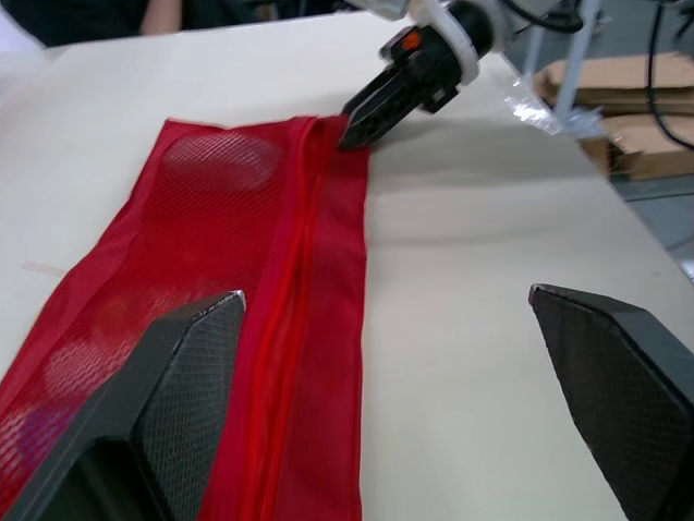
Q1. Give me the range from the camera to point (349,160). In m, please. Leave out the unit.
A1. 0.317

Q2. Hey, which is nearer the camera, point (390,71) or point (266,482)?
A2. point (266,482)

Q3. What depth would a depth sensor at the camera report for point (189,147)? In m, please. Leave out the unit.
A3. 0.315

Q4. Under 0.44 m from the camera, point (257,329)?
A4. yes

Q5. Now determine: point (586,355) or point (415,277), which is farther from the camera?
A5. point (415,277)

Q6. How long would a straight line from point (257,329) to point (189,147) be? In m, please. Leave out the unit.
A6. 0.178

